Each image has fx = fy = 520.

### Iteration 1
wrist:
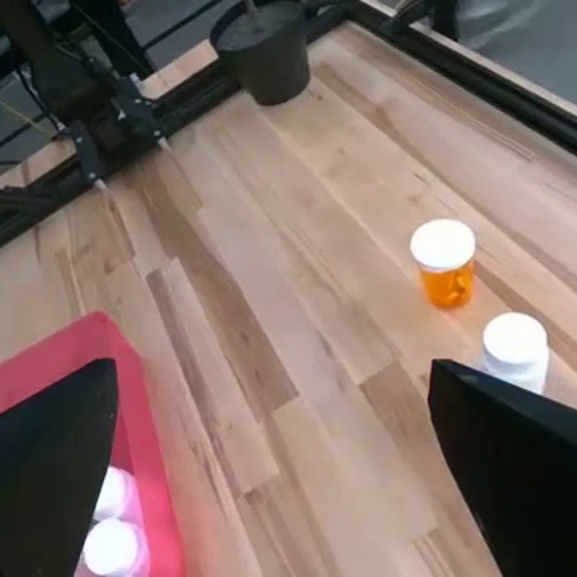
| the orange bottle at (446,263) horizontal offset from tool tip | right 6 in |

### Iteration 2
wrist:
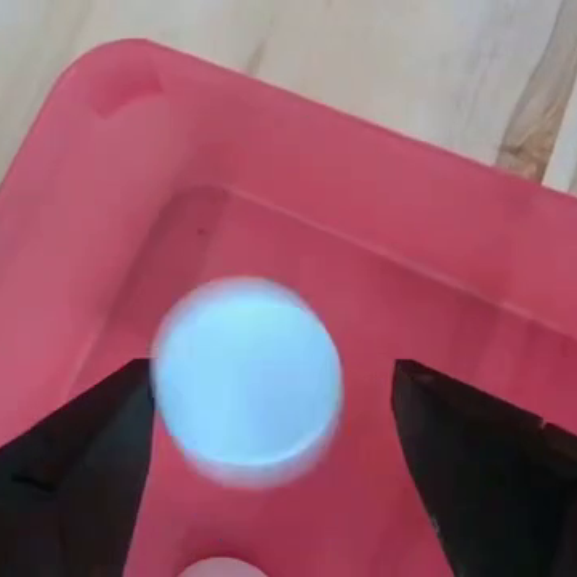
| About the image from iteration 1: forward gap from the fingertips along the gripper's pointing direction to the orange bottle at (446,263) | 10 in |
